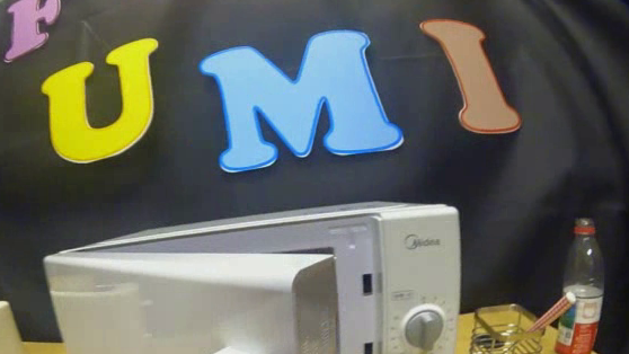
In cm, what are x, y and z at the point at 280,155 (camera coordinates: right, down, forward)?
(-6.0, -4.6, 67.1)

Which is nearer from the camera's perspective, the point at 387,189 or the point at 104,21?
the point at 387,189

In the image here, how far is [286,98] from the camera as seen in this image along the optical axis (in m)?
0.686

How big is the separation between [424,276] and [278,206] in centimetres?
40.2

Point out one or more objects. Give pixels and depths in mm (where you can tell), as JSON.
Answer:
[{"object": "white microwave oven", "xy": [396, 311], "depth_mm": 284}, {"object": "clear plastic bottle", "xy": [586, 304]}]

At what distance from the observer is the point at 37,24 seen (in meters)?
0.770

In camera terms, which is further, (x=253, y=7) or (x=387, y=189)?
(x=253, y=7)

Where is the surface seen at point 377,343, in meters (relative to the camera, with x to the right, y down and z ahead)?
(0.063, 0.161, 0.295)

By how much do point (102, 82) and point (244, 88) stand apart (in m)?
0.327

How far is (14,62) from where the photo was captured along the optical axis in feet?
2.421

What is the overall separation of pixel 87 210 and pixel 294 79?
517 mm

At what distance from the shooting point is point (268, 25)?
0.721 metres

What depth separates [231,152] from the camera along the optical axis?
0.677m

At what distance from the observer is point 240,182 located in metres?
0.669

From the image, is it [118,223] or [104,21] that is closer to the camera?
[118,223]

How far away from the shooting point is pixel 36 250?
636mm

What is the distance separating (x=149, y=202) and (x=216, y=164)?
6.26 inches

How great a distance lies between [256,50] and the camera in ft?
2.331
